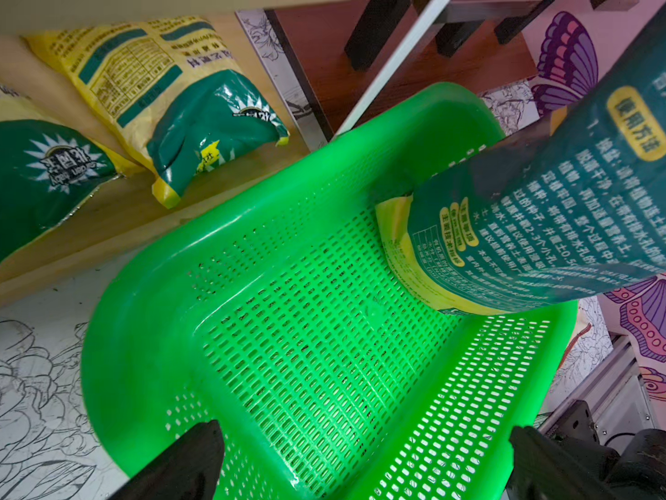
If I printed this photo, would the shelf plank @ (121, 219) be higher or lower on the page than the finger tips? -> higher
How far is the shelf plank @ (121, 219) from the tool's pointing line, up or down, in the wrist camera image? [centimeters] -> up by 2.6 cm
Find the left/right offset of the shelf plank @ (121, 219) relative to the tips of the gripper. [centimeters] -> left by 15.7 cm
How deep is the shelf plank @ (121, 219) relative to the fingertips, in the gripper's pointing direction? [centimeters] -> around 12.6 cm
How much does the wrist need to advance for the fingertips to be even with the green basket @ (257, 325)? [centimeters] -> around 14.5 cm
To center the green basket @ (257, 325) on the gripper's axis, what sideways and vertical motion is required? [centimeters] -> left by 9.0 cm, then down by 6.6 cm
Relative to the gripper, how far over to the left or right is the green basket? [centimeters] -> left by 9.0 cm
